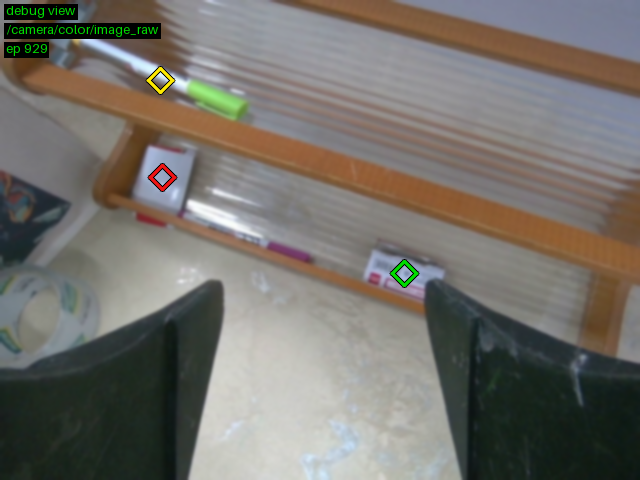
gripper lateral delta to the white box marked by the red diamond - Left 17 cm
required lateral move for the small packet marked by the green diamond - Right
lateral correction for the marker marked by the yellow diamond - Left
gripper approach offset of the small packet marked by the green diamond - 12 cm
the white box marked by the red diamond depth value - 40 cm
